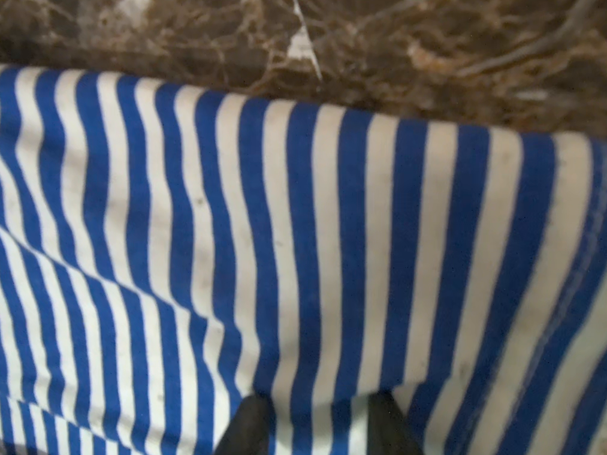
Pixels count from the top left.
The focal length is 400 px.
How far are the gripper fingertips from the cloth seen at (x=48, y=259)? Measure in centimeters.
approximately 7.8 centimetres

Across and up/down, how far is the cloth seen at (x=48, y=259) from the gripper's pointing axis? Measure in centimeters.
left: 7.1 centimetres, up: 2.5 centimetres

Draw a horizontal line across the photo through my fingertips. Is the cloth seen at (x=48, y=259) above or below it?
above

